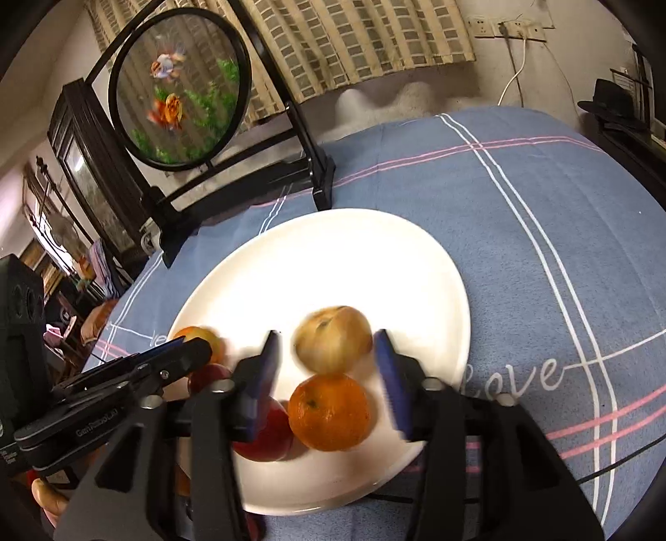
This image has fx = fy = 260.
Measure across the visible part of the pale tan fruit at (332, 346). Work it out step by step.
Actual size ≈ 3.2 cm
Opposite edges: (330, 307), (334, 373)
Size in the image = √((334 − 330)² + (373 − 307)²) = 66 px
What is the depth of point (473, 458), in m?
0.089
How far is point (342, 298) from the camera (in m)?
0.201
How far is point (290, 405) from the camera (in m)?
0.121
